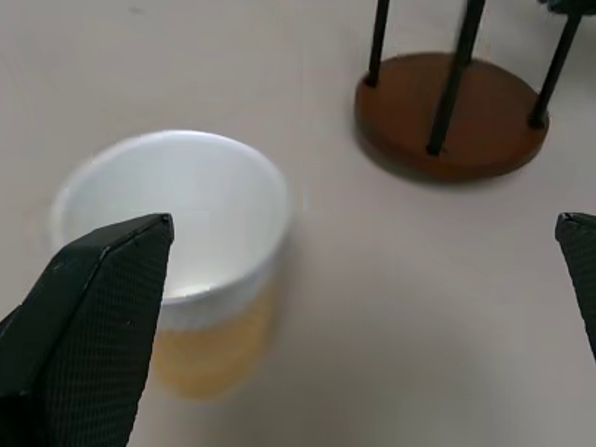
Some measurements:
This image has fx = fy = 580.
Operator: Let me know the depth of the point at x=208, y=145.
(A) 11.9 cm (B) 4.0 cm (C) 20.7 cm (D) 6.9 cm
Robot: C
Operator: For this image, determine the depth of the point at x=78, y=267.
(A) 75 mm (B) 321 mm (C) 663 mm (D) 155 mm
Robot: A
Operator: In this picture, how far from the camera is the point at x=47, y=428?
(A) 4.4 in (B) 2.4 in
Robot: B
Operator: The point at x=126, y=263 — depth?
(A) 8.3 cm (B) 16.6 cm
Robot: A
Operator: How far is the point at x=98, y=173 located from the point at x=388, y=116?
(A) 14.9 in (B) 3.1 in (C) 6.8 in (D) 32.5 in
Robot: C
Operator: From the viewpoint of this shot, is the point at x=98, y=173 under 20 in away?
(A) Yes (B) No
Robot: A
